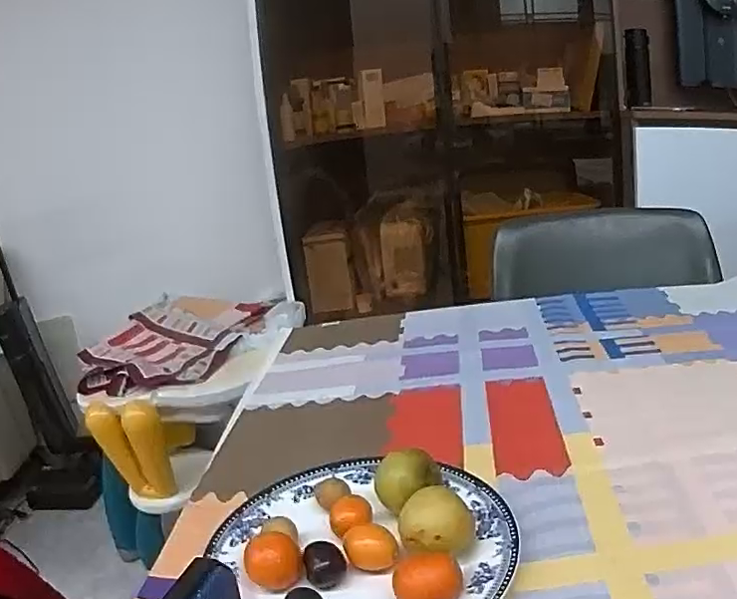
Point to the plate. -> 487,559
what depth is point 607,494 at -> Looks like 0.41 m.
